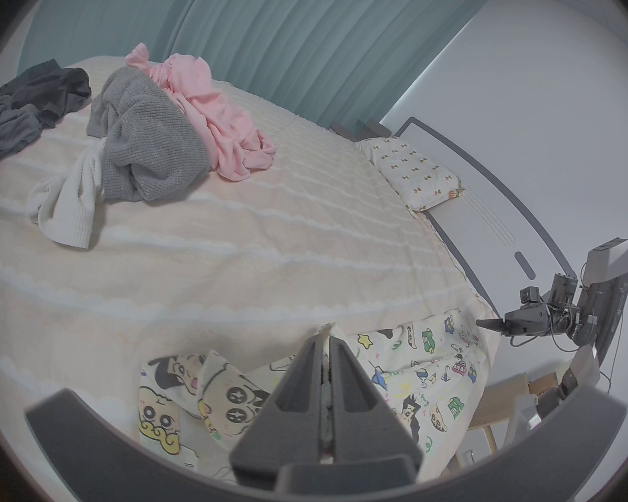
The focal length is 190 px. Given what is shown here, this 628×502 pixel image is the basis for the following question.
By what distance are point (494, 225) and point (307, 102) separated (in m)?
1.468

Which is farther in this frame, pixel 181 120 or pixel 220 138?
pixel 220 138

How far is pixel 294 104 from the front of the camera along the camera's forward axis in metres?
1.152

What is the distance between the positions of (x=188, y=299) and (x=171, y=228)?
0.272 ft

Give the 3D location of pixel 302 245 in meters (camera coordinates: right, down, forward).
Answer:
(-0.017, -0.008, 0.271)

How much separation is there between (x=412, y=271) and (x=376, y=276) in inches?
6.22

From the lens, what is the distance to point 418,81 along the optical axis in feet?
3.485

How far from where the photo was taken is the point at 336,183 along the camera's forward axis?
19.77 inches

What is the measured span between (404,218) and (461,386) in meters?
0.590

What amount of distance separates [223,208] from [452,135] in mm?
1369

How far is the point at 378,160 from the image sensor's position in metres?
0.998

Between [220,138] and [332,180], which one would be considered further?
[332,180]

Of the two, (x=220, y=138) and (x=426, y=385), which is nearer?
(x=426, y=385)

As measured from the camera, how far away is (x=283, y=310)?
7.63 inches

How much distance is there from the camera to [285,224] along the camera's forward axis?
11.06 inches

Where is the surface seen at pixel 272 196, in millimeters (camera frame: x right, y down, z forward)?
(-70, -92, 305)

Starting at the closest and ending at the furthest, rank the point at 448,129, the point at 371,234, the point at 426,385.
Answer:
1. the point at 426,385
2. the point at 371,234
3. the point at 448,129

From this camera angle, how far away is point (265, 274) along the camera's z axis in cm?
20.9

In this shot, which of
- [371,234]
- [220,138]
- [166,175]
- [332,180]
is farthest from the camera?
[332,180]

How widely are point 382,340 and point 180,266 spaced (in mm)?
246

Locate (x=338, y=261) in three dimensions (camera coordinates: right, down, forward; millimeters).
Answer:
(39, 16, 293)

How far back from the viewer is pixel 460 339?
326 mm

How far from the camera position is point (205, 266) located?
0.574ft
